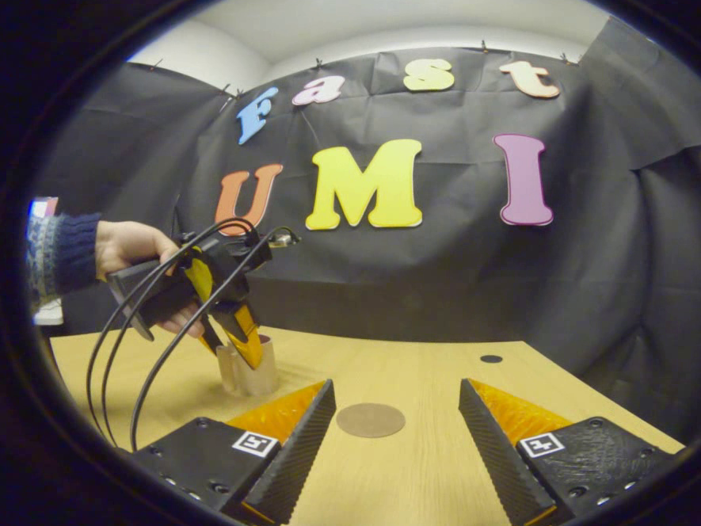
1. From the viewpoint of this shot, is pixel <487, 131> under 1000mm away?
Yes
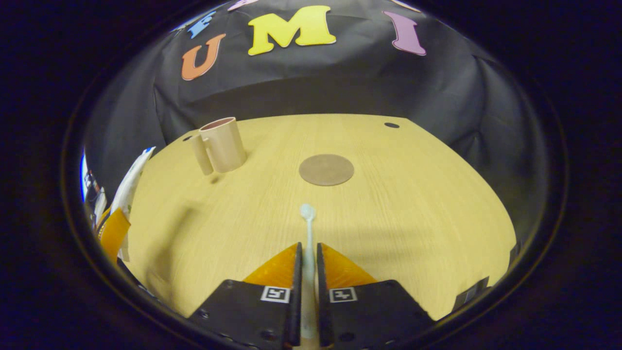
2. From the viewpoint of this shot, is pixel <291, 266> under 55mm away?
No
